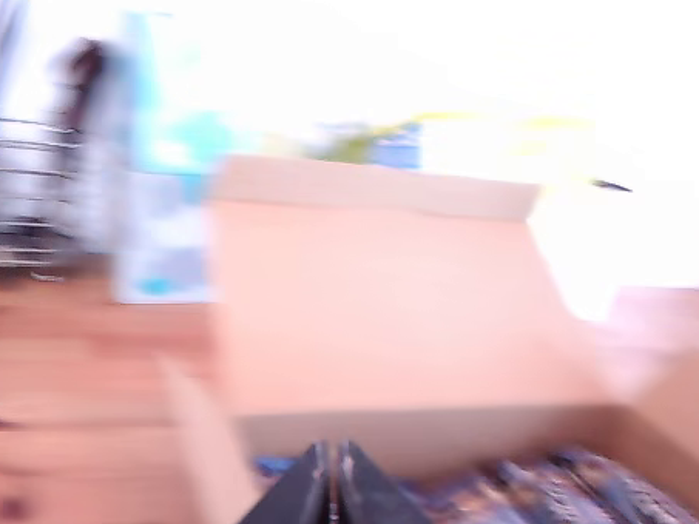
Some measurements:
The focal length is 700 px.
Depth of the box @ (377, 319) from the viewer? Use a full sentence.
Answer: Looking through the camera, the box @ (377, 319) is about 0.382 metres away.
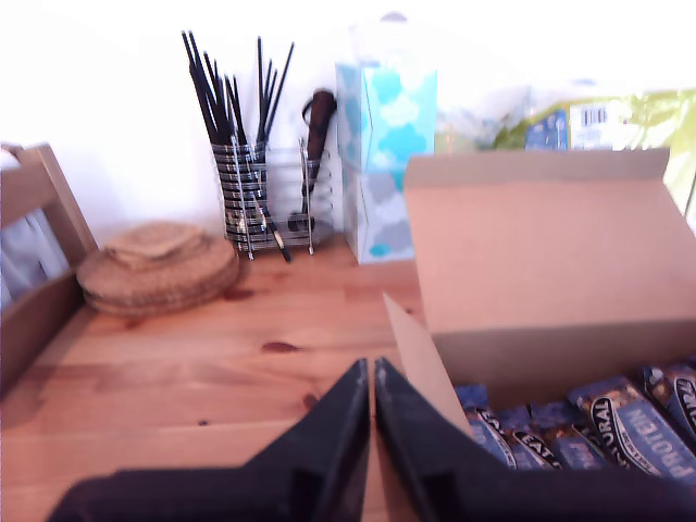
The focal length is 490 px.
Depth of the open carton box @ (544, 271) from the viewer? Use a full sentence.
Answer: Looking through the camera, the open carton box @ (544, 271) is about 0.345 metres away.
